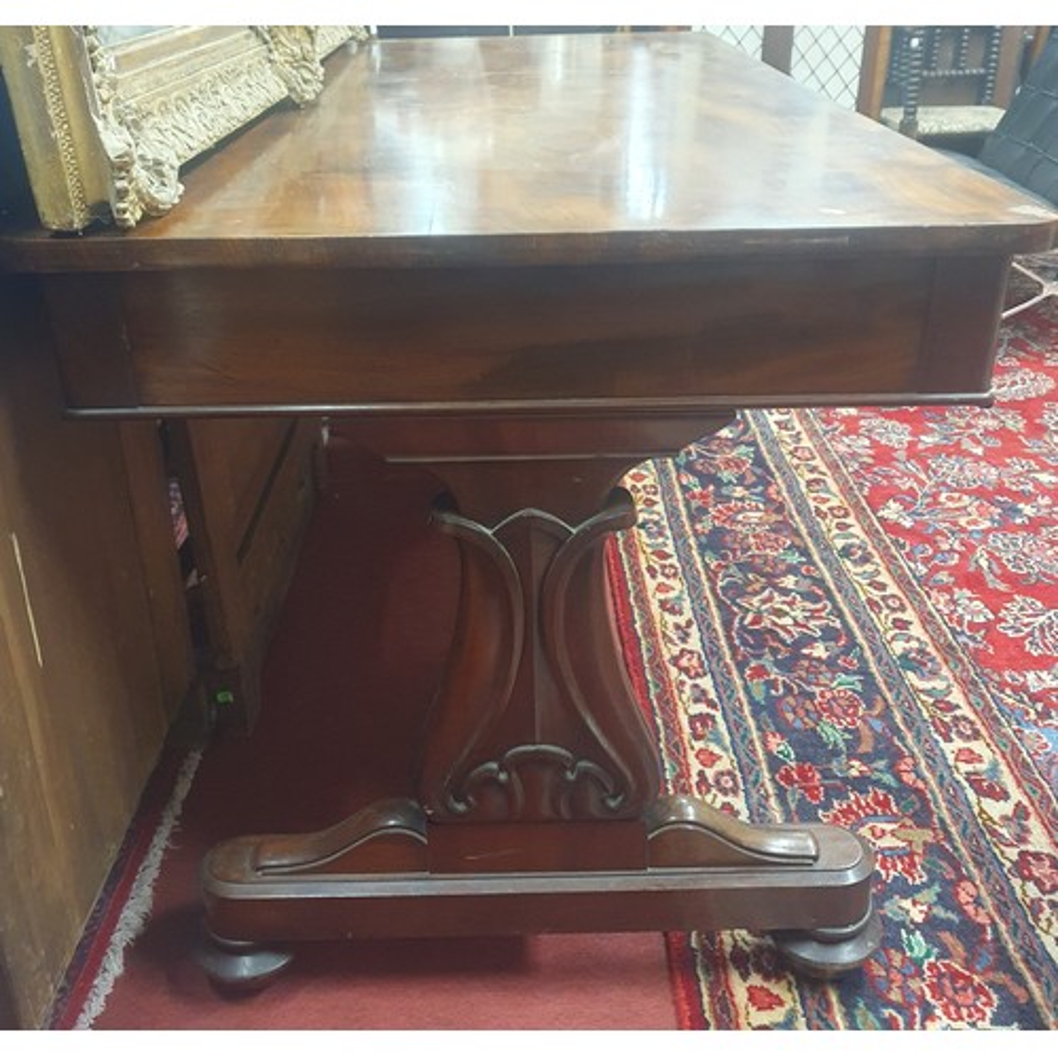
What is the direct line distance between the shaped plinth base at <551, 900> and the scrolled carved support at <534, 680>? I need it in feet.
0.8
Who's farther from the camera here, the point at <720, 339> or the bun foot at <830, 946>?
bun foot at <830, 946>
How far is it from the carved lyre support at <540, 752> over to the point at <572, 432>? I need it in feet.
1.1
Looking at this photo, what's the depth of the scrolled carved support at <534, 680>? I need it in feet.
4.9
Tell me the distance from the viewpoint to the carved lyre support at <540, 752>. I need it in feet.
5.0
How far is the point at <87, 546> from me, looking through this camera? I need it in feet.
5.2
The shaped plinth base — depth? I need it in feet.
5.2
